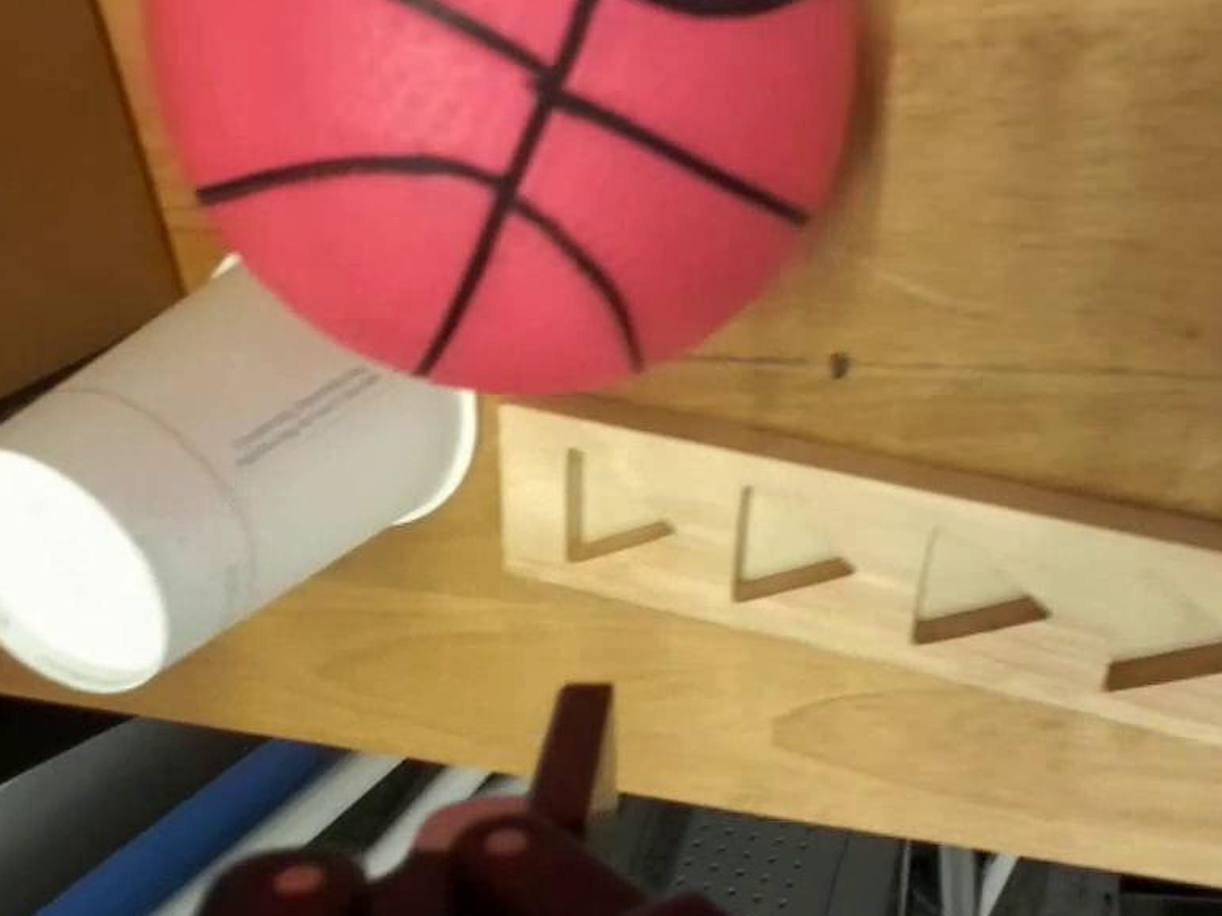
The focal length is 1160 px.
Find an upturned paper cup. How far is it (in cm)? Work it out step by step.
Pixel: (197, 463)
Opposite edges: (112, 347), (281, 594)
Size in the image = √((281 − 112)² + (594 − 347)²) = 299 px
Physical size ≈ 6.6 cm
Distance from the camera = focal length × physical size ÷ size in the image = 1160 × 6.6 ÷ 299 = 25.6 cm
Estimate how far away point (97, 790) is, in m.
0.799
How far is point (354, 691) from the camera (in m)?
0.400
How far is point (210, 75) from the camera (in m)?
0.189
